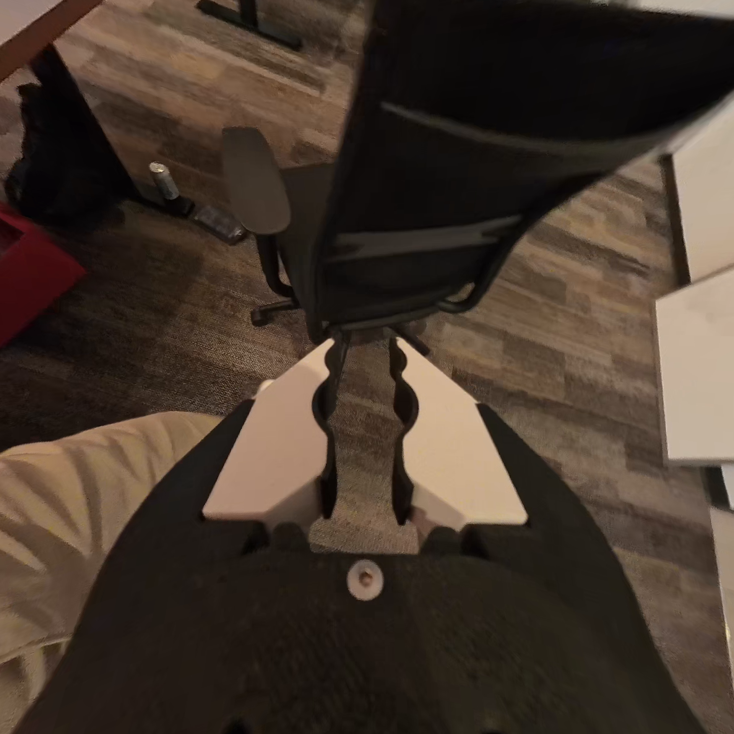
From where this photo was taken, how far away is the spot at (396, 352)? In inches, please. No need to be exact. 5
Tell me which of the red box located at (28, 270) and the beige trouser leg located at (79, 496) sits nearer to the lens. beige trouser leg
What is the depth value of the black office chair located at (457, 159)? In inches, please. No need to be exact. 13
